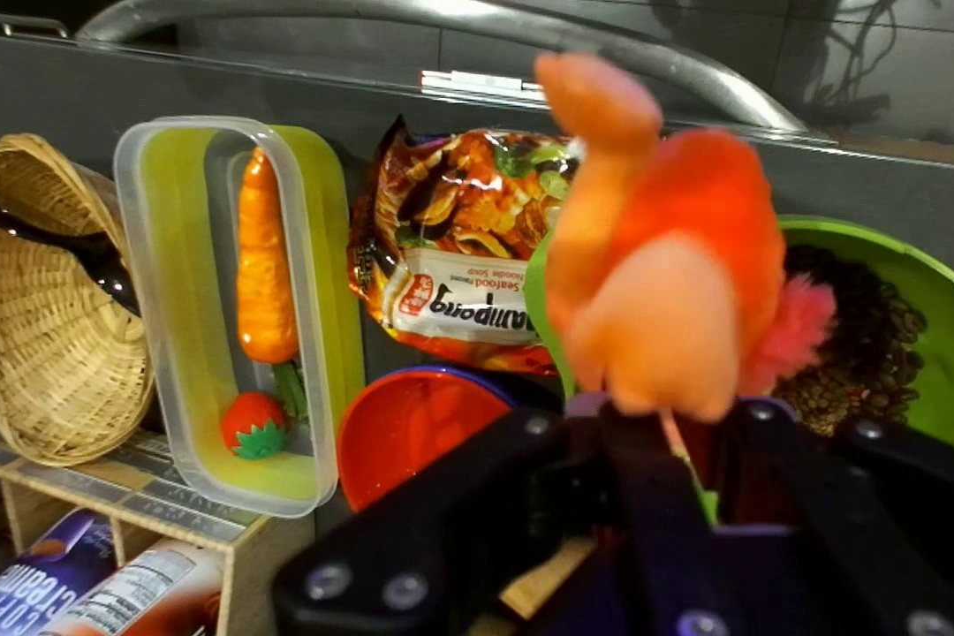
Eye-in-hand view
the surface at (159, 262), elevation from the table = 5 cm
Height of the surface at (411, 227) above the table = 4 cm
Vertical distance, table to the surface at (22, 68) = 0 cm
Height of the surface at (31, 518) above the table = 7 cm
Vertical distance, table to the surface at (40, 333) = 2 cm
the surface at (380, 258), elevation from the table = 4 cm
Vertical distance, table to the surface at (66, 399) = 3 cm
